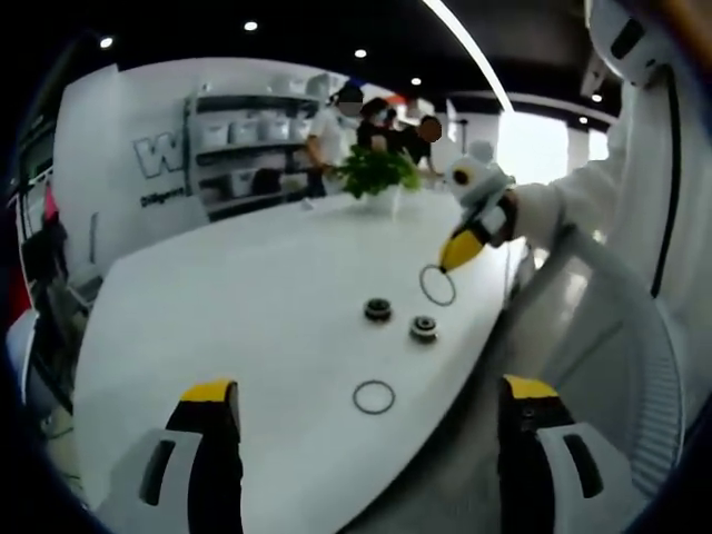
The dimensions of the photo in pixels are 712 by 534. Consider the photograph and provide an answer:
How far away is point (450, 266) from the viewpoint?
0.230 meters

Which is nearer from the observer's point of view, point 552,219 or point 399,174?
point 552,219

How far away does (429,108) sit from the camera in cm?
407.7

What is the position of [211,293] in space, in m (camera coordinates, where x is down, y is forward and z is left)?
(0.042, 0.415, 0.312)

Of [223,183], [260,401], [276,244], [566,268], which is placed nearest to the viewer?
[260,401]

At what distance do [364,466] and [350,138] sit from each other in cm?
190.1

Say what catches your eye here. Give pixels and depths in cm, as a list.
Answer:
- potted plant (372, 177): 88.8 cm

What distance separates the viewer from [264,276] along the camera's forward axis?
0.478 meters

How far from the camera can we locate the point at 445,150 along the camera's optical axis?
4442mm

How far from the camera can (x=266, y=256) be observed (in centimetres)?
58.3

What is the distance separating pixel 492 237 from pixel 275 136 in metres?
2.348

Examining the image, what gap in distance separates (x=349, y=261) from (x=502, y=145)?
528.6 centimetres

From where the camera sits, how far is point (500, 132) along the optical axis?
151.12 inches

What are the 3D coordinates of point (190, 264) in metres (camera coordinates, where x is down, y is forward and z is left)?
(-0.024, 0.548, 0.496)

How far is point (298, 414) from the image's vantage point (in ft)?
0.675

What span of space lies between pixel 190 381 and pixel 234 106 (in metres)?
2.696

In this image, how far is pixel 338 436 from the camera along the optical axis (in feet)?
0.609

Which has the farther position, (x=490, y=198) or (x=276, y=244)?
(x=276, y=244)
